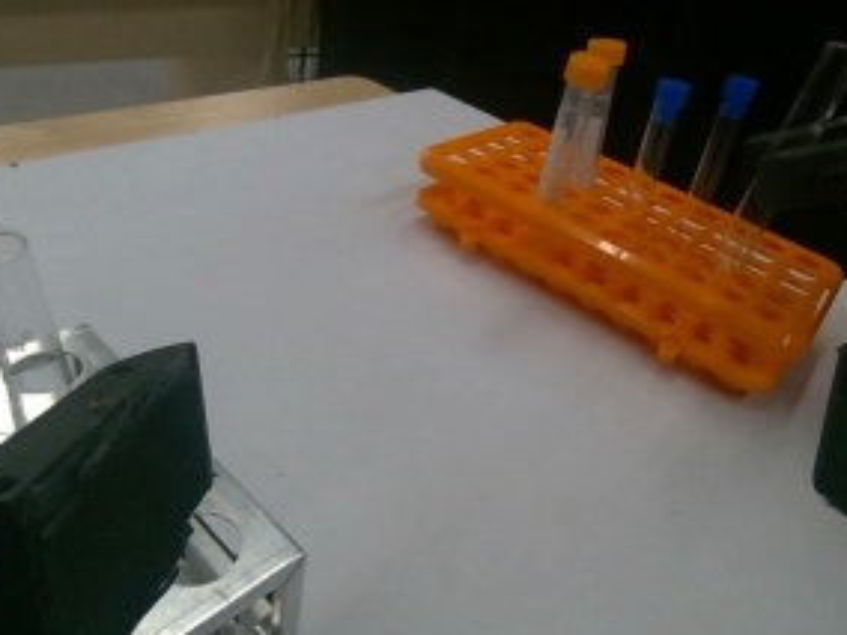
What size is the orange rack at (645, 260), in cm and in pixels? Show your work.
Actual size ≈ 23.7 cm
Edge pixels: (425, 159), (810, 341)
Apparent size = √((810 - 425)² + (341 - 159)²) = 426 px
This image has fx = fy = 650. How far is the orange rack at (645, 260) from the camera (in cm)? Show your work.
Distance from the camera = focal length × actual size / apparent size = 650 × 23.7 / 426 = 36.2 cm
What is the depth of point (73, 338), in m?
0.18
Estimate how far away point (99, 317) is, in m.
0.30
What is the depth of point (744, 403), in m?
0.34
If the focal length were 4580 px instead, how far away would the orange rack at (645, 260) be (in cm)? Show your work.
Distance from the camera = focal length × actual size / apparent size = 4580 × 23.7 / 426 = 254.8 cm
